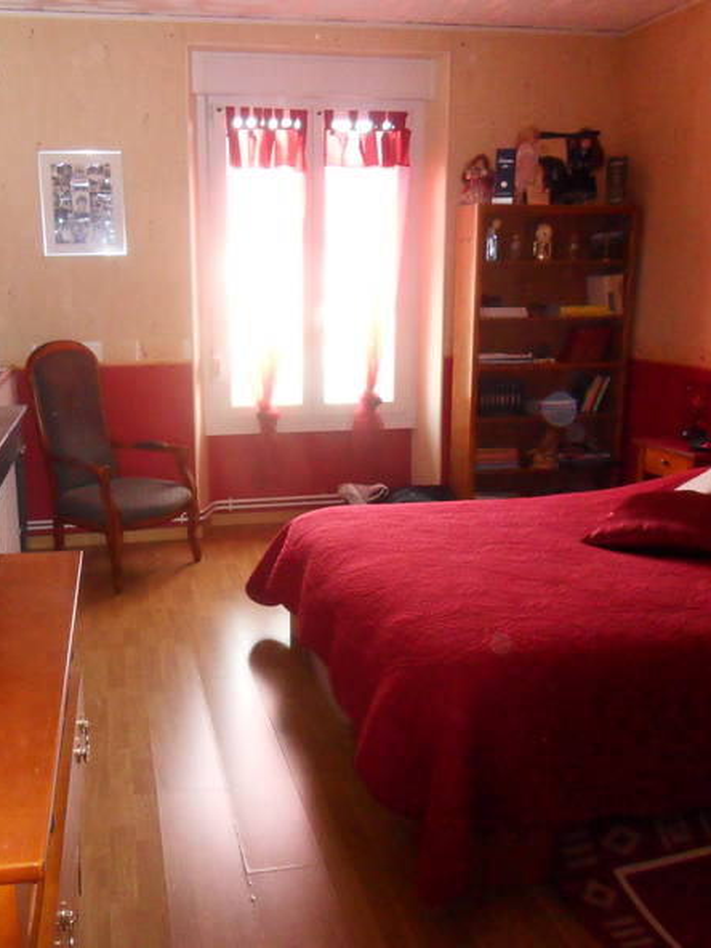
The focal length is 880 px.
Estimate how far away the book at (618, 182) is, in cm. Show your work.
Edge pixels: (617, 155), (616, 203)
Actual size ≈ 25.0 cm
Apparent size = sqrt((617 - 616)^2 + (203 - 155)^2) = 48 px
Depth = focal length * actual size / apparent size = 880 * 25.0 / 48 = 458.3 cm
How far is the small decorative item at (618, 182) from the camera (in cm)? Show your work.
Edge pixels: (617, 155), (617, 203)
Actual size ≈ 25.2 cm
Apparent size = 203 - 155 = 48 px
Depth = focal length * actual size / apparent size = 880 * 25.2 / 48 = 462.0 cm
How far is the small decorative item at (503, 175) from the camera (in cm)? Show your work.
Edge pixels: (505, 147), (503, 202)
Actual size ≈ 28.7 cm
Apparent size = sqrt((505 - 503)^2 + (202 - 147)^2) = 55 px
Depth = focal length * actual size / apparent size = 880 * 28.7 / 55 = 459.2 cm
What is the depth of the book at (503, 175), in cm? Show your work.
Edge pixels: (506, 147), (503, 202)
Actual size ≈ 28.6 cm
Apparent size = sqrt((506 - 503)^2 + (202 - 147)^2) = 55 px
Depth = focal length * actual size / apparent size = 880 * 28.6 / 55 = 457.6 cm
